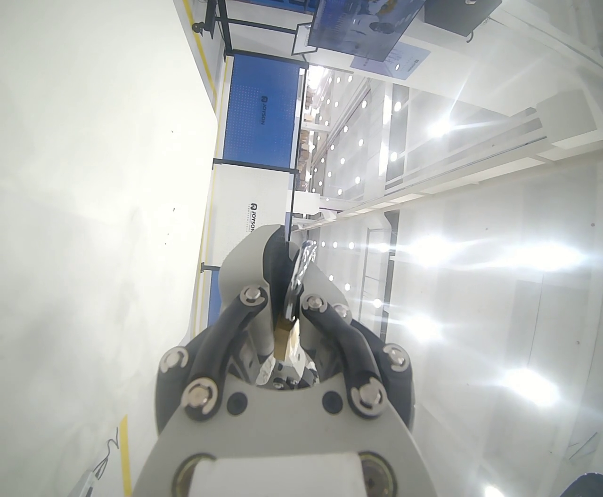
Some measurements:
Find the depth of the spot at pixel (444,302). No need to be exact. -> about 341 cm
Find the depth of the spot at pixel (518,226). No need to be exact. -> about 253 cm
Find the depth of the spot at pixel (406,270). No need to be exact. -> about 423 cm
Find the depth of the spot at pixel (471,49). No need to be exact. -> about 230 cm
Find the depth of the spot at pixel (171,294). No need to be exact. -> about 46 cm
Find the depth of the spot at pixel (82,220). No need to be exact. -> about 20 cm
